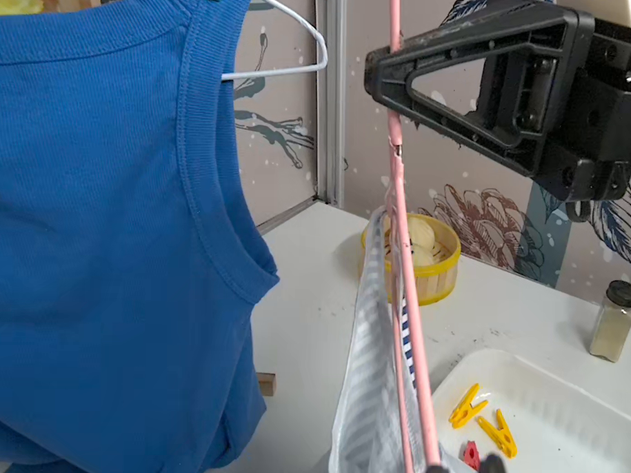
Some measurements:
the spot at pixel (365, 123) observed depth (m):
0.930
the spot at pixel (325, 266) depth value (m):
0.805
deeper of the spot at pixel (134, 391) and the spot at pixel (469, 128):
spot at pixel (134, 391)
